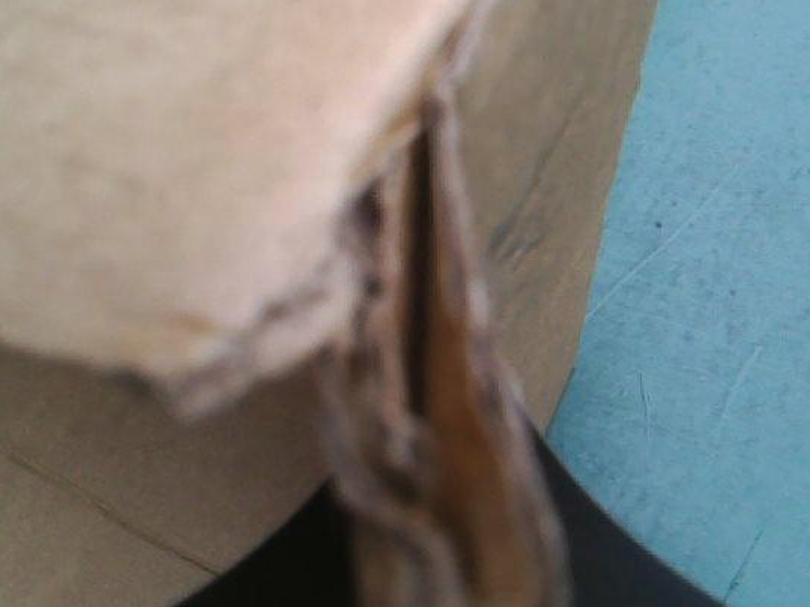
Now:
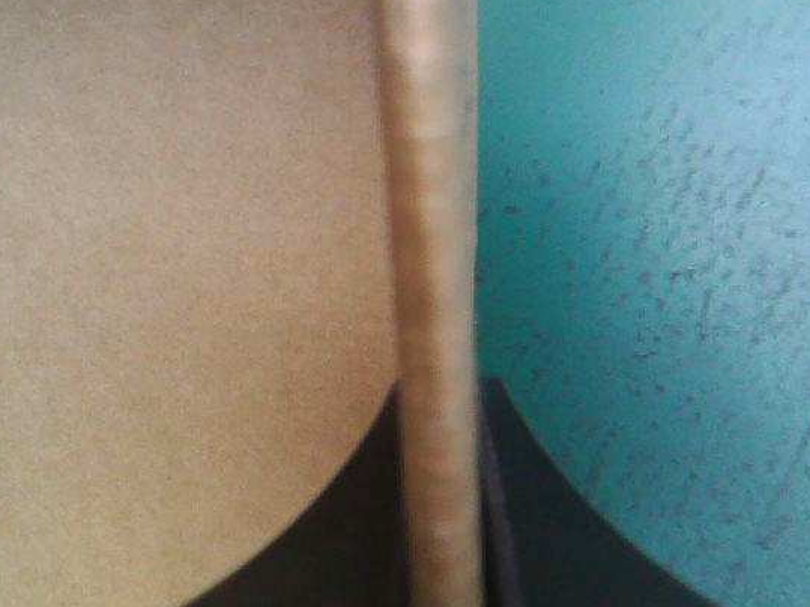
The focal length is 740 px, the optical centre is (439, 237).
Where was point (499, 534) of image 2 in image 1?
on the gripper
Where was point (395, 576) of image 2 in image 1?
on the gripper
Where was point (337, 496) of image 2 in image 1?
on the gripper
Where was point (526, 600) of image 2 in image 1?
on the gripper
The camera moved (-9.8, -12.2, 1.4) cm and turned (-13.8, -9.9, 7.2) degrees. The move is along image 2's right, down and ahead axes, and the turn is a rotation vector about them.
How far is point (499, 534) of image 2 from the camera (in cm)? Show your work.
Same point in image 1: it moves with the camera, so can't triangulate
Depth by eye ≈ 7.8 cm
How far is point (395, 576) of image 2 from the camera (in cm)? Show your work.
Same point in image 1: it moves with the camera, so can't triangulate
Depth by eye ≈ 6.8 cm
